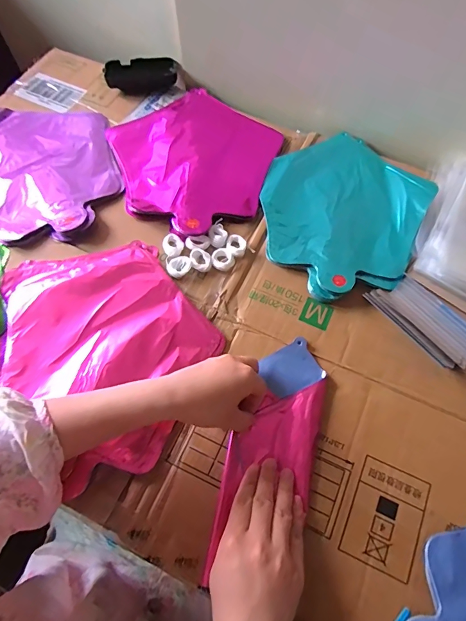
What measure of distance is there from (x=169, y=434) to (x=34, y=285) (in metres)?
0.244

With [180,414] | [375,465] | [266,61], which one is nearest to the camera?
[180,414]

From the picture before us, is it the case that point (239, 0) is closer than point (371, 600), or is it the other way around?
point (371, 600)

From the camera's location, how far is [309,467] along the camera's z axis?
380 millimetres

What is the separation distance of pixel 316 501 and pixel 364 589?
0.263ft

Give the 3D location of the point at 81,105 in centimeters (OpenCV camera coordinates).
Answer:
(-24.1, -32.6, 60.6)

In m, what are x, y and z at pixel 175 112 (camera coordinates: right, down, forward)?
(-0.089, -0.308, 0.591)

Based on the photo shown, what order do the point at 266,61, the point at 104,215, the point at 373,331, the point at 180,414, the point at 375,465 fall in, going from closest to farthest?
1. the point at 180,414
2. the point at 375,465
3. the point at 373,331
4. the point at 104,215
5. the point at 266,61

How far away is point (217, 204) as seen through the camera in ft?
1.646

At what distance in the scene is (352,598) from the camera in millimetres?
341

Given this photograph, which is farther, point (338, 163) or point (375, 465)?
point (338, 163)

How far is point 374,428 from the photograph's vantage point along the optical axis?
1.298 feet

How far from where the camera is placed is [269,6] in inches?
21.56

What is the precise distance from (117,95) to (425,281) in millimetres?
551

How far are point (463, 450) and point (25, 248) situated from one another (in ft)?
1.810

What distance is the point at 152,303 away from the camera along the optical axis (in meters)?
0.440

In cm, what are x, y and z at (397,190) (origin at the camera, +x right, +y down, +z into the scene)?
(22.2, -16.1, 51.2)

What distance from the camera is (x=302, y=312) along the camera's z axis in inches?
17.60

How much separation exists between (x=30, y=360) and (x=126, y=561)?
277 millimetres

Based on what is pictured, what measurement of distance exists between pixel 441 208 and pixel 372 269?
13.2 cm

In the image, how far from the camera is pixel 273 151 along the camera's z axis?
21.81 inches

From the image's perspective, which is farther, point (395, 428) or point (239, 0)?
point (239, 0)

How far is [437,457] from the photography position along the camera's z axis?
38.4 cm
